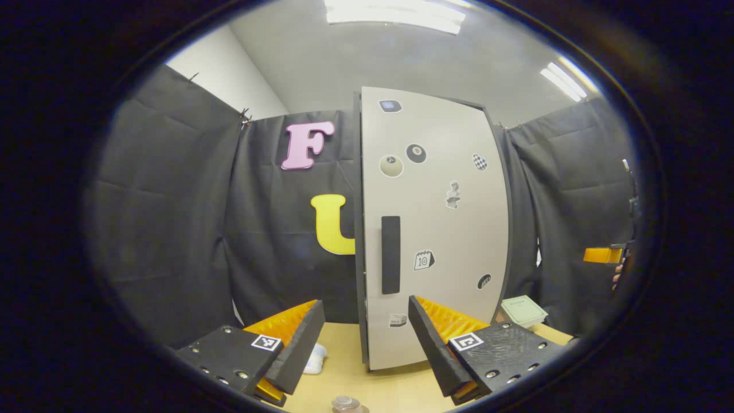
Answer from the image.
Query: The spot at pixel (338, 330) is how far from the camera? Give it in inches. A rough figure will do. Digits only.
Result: 28
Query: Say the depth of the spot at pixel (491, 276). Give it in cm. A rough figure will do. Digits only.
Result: 36
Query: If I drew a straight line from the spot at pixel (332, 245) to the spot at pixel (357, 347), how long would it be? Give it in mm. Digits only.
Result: 546
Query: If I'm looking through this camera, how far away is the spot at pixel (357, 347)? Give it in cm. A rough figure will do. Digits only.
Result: 56
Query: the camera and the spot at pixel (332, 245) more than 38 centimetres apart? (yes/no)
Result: Yes.
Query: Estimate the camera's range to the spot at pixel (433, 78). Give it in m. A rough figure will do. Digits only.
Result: 1.53
